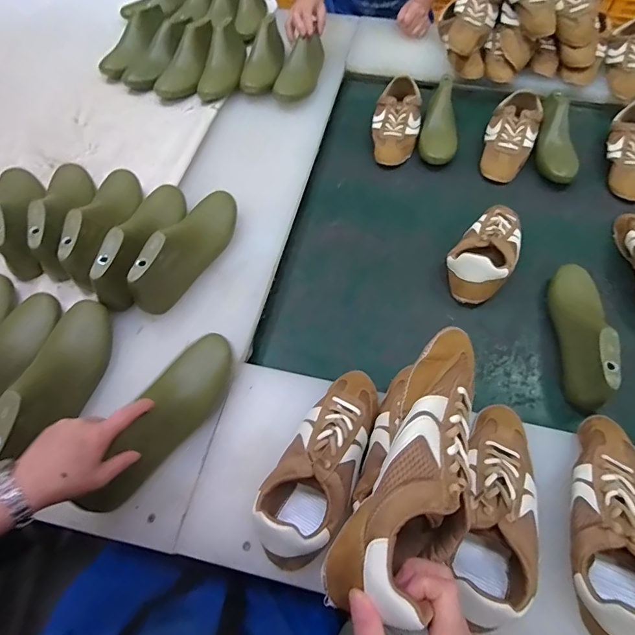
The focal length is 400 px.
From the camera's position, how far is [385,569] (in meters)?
0.264

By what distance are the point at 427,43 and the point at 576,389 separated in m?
0.967

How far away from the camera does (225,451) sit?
20.51 inches

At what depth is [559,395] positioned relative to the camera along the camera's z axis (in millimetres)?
605

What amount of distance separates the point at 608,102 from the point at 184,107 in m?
0.992

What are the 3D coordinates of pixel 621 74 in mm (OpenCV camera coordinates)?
(703, -562, 937)

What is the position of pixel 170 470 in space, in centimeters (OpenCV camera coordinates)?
(-18.3, 19.0, 50.4)

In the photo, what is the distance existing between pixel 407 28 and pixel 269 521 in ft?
3.907

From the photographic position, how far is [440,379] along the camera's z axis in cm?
32.9

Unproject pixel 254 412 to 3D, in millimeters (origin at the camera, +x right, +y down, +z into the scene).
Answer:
(-85, 129, 548)

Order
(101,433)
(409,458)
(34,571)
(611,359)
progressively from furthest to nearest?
(34,571) → (611,359) → (101,433) → (409,458)

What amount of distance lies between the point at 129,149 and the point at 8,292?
1.170ft

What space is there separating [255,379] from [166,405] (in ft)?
0.397

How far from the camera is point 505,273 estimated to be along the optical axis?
2.105ft

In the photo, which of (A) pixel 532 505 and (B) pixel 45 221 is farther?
(B) pixel 45 221

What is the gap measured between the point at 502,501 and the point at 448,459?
18.2cm

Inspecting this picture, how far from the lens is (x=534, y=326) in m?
0.667

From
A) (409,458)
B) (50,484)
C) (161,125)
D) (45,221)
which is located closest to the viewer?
(409,458)

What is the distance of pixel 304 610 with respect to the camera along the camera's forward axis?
0.486 m

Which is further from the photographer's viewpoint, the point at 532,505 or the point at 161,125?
the point at 161,125

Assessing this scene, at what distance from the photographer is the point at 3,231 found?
61.4cm

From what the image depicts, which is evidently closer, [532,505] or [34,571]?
[532,505]

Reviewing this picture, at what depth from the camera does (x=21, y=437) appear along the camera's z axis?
1.471ft
